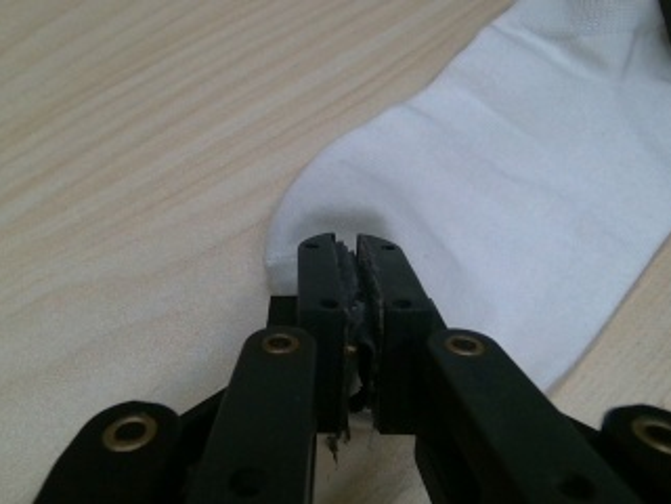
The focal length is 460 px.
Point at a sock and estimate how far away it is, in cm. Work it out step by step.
Pixel: (535, 171)
Edges: (414, 98), (629, 286)
Size in pixels = √((629 − 414)² + (286 − 98)²) = 286 px
True size ≈ 8.3 cm
Distance from the camera = focal length × true size ÷ size in pixels = 460 × 8.3 ÷ 286 = 13.3 cm
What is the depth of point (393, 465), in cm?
9.9
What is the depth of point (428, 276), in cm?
10.4
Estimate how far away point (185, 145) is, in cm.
13.7
